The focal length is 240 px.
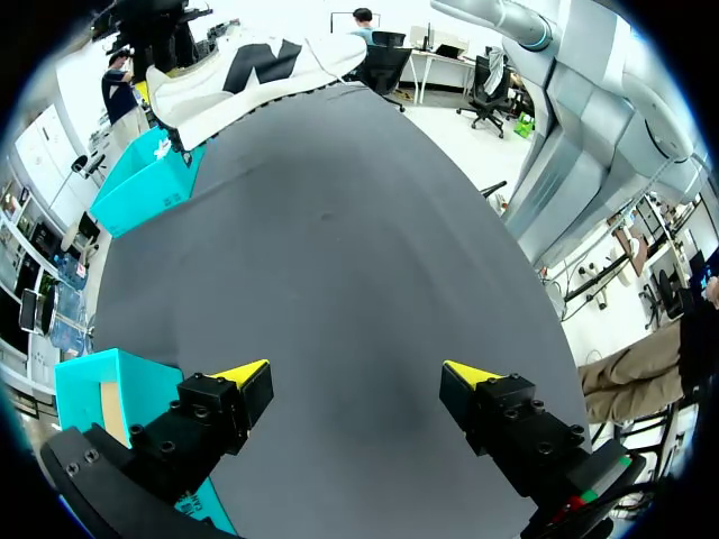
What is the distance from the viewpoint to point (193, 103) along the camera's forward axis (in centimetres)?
15.7

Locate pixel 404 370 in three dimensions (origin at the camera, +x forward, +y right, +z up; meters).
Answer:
(0.297, 0.064, -0.128)

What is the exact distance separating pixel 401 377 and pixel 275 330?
186mm

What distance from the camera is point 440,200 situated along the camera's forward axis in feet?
1.470

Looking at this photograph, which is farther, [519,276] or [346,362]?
[519,276]

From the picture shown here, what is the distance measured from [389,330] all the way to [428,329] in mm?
58

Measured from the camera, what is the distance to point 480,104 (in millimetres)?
1961

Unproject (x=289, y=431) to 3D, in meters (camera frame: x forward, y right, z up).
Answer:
(0.252, -0.089, -0.205)

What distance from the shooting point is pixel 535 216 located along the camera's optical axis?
0.571m

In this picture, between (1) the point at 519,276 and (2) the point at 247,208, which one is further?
(2) the point at 247,208

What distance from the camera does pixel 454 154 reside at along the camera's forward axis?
1.810 meters

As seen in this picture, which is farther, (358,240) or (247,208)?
(247,208)

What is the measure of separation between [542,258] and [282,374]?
0.876 meters

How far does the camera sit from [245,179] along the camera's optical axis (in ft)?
1.553

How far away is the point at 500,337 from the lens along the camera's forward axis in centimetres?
31.8

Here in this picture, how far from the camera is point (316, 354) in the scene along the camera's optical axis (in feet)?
0.999

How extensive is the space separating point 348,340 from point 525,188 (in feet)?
2.419

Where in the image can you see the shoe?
(242, 73)
